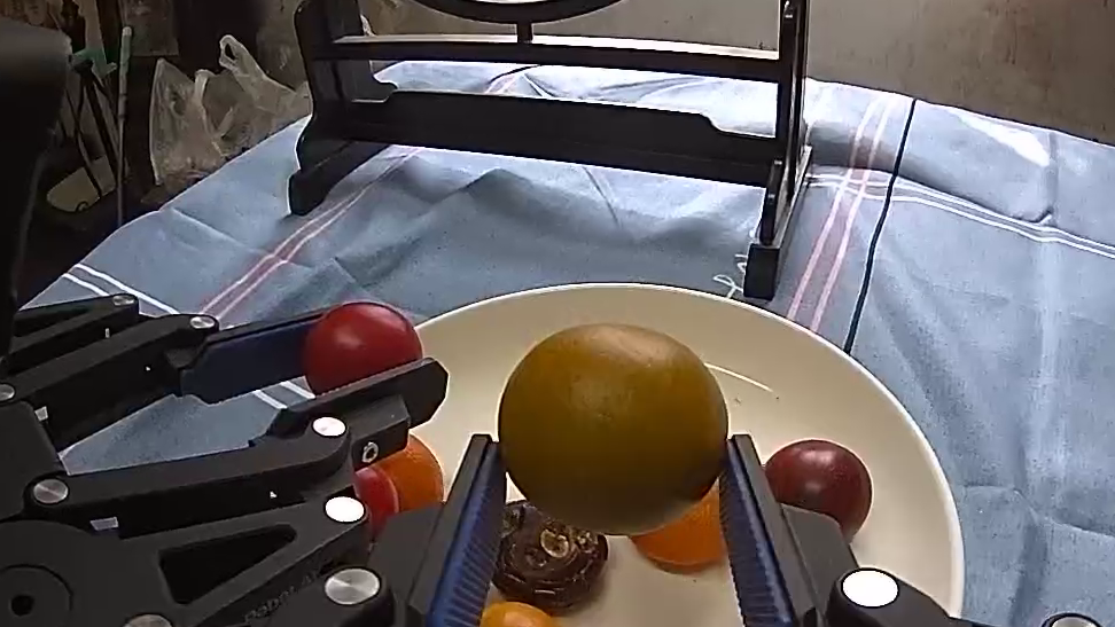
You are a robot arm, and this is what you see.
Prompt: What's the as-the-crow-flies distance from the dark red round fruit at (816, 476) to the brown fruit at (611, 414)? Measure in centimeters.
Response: Roughly 14.2 centimeters.

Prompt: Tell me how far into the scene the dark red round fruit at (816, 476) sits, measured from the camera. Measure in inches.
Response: Roughly 8.8 inches.

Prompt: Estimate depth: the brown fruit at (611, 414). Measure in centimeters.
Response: Roughly 10.7 centimeters.

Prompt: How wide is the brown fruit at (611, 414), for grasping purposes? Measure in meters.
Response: Roughly 0.038 meters.

